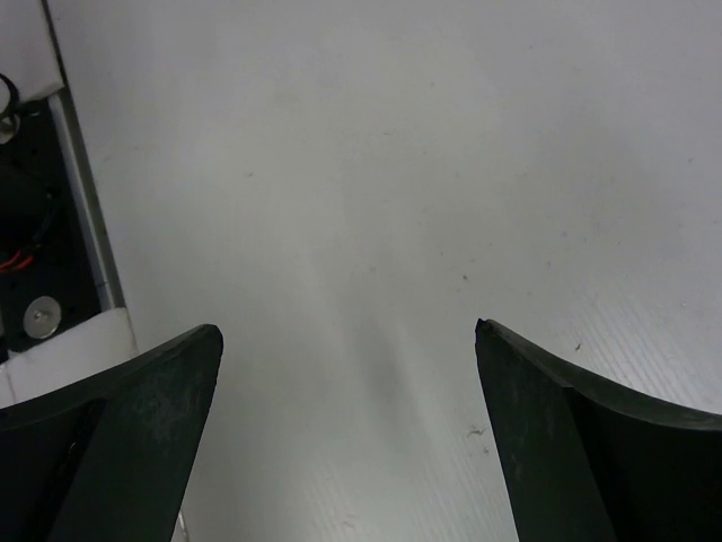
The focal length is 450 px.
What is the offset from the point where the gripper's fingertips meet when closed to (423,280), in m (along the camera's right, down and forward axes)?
(0.042, -0.015, 0.122)

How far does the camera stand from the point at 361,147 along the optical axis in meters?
0.30

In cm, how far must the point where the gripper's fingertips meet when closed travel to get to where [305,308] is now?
13.7

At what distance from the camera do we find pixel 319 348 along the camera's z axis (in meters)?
0.27

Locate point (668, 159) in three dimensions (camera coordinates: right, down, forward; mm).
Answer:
(180, -67, 260)

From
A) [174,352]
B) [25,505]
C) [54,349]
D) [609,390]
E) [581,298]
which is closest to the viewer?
[25,505]

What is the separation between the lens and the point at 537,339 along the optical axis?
0.824ft

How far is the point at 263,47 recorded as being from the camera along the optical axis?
1.103 feet

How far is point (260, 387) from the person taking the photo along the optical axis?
0.28 meters

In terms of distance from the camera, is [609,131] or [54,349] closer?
[609,131]

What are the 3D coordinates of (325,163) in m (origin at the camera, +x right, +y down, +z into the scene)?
(-0.026, -0.075, 0.303)

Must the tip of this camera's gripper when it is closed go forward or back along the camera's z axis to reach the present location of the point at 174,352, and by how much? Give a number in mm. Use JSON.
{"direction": "back", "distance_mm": 34}

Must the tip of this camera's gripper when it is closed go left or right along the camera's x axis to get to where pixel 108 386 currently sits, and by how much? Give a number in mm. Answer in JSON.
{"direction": "left", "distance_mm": 48}

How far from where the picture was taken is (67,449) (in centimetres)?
7.3

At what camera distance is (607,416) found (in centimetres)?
7.1

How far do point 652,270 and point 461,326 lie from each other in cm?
11.0

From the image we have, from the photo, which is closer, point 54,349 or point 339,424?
point 339,424

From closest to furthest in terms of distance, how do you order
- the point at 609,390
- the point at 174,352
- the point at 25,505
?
the point at 25,505
the point at 609,390
the point at 174,352

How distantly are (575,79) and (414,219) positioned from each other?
0.14 meters

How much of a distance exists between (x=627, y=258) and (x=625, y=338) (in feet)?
0.15

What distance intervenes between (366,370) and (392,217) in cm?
9.7

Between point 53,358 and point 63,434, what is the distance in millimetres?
290

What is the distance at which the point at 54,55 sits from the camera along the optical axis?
373mm

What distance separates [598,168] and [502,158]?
2.22 inches

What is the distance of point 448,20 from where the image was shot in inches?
12.20

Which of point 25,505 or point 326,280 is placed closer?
point 25,505

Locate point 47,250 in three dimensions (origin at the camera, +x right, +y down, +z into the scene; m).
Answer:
(-0.232, -0.018, 0.325)
